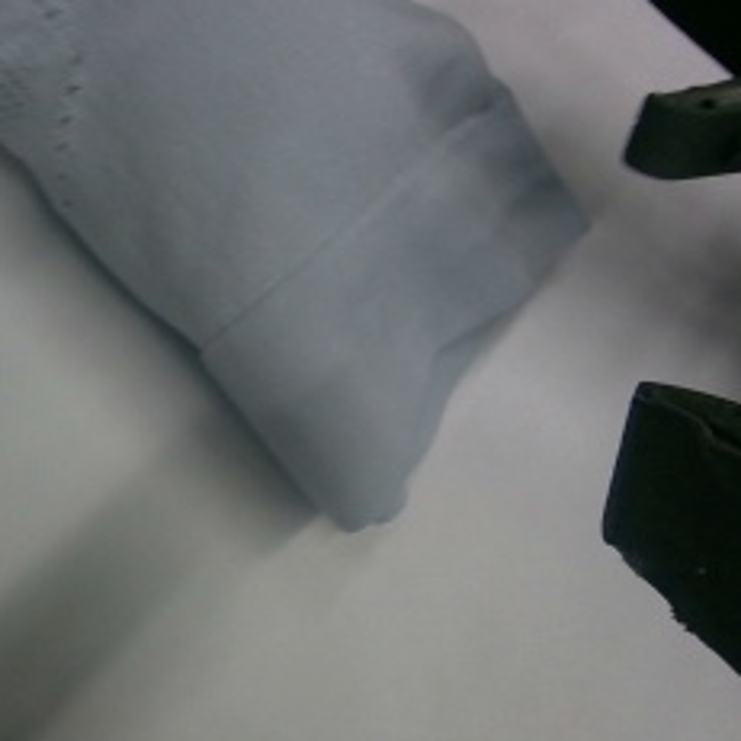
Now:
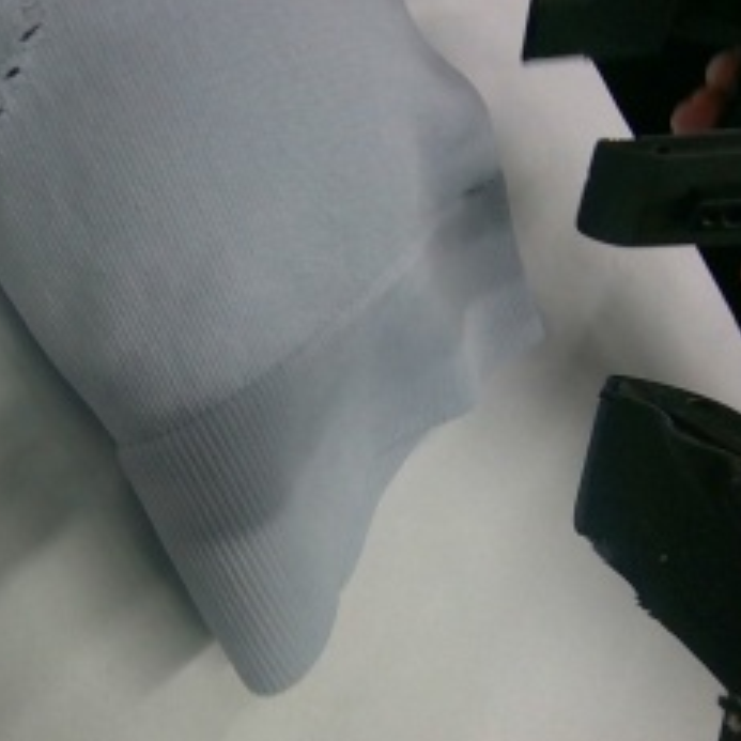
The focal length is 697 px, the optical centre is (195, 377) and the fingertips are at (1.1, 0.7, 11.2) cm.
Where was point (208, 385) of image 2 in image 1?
[255, 279]
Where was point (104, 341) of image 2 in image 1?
[170, 264]
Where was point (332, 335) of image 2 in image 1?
[353, 231]
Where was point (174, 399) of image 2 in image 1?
[231, 295]
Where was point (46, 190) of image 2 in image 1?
[109, 165]
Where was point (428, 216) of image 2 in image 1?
[433, 134]
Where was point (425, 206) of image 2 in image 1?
[427, 125]
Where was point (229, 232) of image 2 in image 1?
[245, 162]
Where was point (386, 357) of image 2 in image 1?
[415, 250]
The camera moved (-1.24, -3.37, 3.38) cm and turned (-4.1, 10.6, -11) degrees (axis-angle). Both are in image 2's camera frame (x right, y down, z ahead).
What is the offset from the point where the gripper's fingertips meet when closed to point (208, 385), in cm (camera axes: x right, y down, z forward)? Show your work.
Match in image 1: (255, 279)
Lens distortion: small
Without the rotation = (255, 279) rotated by (4.1, -10.6, 11) degrees = (149, 229)
Disparity in y = 229 - 385 = -156 px
Pixels from centre = 229 - 377 = -148 px
Depth = (focal length · move down - pixels from centre · move ahead) / disparity = (697 · (-3.37) - (-148) · 3.38) / (-156) = (-2348.89 - (-500.24)) / (-156) = -1848.65 / (-156) = 11.9 cm
Right of the camera = (x - centre x) · depth / focal length = (208 - 195) · 11.9 / 697 = 0.2 cm
Down from the camera = (y - centre y) · depth / focal length = (385 - 377) · 11.9 / 697 = 0.1 cm
From the fingertips = (right, down, depth) - fingertips = (0.2, 0.1, 11.9) - (1.1, 0.7, 11.2) = (-0.9, -0.6, 0.7) cm
Is that point where the fingertips would close? maybe
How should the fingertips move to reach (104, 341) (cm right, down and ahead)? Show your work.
Match in image 1: (170, 264)
Lens distortion: small
Without the rotation = (170, 264) rotated by (4.1, -10.6, 11) degrees = (66, 194)
Disparity in y = 194 - 341 = -147 px
Pixels from centre = 194 - 377 = -183 px
Depth = (focal length · move down - pixels from centre · move ahead) / disparity = (697 · (-3.37) - (-183) · 3.38) / (-147) = (-2348.89 - (-618.54)) / (-147) = -1730.35 / (-147) = 11.8 cm
Right of the camera = (x - centre x) · depth / focal length = (104 - 195) · 11.8 / 697 = -1.5 cm
Down from the camera = (y - centre y) · depth / focal length = (341 - 377) · 11.8 / 697 = -0.6 cm
From the fingertips = (right, down, depth) - fingertips = (-1.5, -0.6, 11.8) - (1.1, 0.7, 11.2) = (-2.6, -1.3, 0.6) cm
Is that point where the fingertips would close? maybe
